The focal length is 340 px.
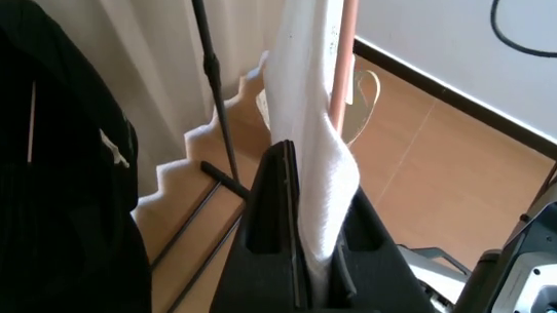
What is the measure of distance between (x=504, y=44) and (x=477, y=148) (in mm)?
466

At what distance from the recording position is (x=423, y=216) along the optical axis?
1389 millimetres

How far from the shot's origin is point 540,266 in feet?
1.328

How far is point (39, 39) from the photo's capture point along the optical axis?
428mm

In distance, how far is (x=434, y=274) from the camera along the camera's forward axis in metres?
1.046

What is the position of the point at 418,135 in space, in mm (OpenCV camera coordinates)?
(647, -95, 1556)

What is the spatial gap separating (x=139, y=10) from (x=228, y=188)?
31.90 inches

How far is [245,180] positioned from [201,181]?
0.602ft

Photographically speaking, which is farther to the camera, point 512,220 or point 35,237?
point 512,220

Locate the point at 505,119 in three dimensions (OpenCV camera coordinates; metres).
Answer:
(1.004, -0.164, 1.488)

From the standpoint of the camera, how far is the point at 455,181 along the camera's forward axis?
1.459 m

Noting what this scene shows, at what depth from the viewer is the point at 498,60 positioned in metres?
1.320

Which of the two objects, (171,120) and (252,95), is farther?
(252,95)

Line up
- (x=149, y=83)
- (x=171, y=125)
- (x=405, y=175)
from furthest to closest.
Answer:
(x=405, y=175)
(x=171, y=125)
(x=149, y=83)

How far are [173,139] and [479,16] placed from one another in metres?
1.233

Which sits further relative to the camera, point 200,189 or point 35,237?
point 200,189

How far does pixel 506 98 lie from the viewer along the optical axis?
1422 mm

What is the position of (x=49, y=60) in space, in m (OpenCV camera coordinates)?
(-0.302, -0.128, 0.437)

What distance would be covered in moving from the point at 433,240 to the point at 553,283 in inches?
39.92

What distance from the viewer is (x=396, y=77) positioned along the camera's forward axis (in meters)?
1.695

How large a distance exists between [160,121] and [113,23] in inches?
16.77

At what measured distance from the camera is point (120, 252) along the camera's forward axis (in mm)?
514

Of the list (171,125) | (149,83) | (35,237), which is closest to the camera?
(35,237)
